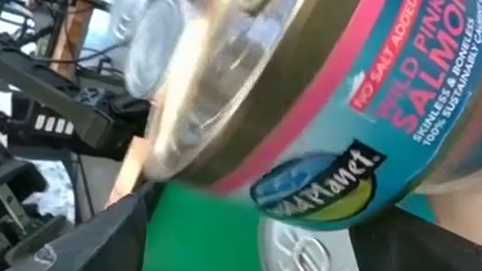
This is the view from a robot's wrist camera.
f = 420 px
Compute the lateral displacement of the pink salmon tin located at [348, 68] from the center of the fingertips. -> Right 1.4 cm.
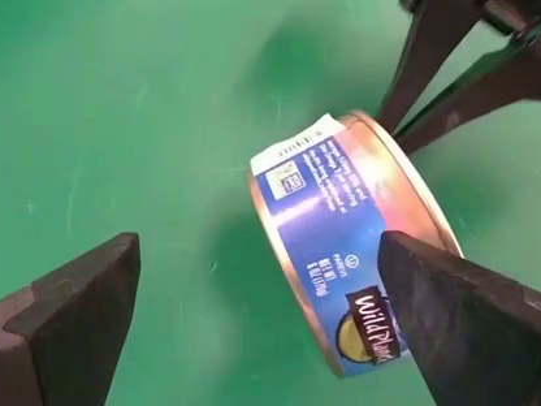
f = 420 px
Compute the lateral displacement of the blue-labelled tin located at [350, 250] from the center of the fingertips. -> Right 2.4 cm.
